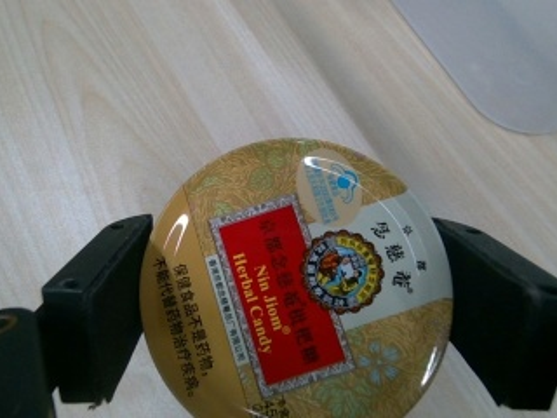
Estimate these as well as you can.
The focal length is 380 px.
What distance is pixel (394, 343) from the camera at (cm)? -> 7.8
What depth would a depth sensor at the camera report for pixel (181, 366) (cm)? -> 7.7
What's the distance to pixel (197, 256) from the camera position (cm)? -> 8.0
From where this photo was taken, how far away is pixel (484, 39) (cm)? -> 17.4
farther from camera: pixel (486, 342) than pixel (401, 20)? Write 1 for yes and 0 for no. -> 0
Quick one: depth of pixel (305, 46) (cm)? -> 16.8
